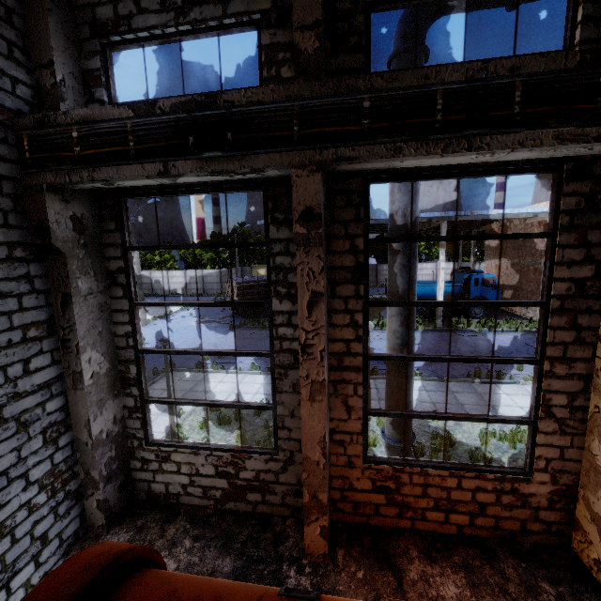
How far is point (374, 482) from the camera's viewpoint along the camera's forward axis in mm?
5668

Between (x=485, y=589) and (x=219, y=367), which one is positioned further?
(x=219, y=367)

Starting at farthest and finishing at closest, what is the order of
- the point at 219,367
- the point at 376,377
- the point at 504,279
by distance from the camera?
the point at 504,279
the point at 219,367
the point at 376,377

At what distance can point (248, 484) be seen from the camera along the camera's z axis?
6109 millimetres

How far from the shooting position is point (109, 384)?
5.93 m

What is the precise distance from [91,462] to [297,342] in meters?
4.48

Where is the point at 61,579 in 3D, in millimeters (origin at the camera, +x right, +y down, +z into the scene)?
(-2248, 2627, 2826)

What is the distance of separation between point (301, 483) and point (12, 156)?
7408 mm

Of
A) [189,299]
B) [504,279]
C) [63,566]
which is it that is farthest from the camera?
[189,299]

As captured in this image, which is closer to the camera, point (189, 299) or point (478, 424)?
point (478, 424)

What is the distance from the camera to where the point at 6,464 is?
4496 mm

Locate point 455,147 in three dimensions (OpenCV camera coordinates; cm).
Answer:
(192, -189, 372)

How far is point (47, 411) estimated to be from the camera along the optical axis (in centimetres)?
511

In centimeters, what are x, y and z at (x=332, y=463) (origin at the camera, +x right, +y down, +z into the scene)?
(62, 311, 574)

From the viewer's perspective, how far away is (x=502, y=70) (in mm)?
3516

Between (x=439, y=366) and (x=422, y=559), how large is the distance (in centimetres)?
1090

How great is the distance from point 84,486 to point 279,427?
3.88 m

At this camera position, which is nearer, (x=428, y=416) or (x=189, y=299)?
(x=428, y=416)

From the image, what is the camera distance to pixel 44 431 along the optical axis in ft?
16.6

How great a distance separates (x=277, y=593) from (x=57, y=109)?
740cm

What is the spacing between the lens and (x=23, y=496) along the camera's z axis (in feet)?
15.5

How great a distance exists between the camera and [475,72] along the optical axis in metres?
3.56

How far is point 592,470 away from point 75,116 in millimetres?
9656
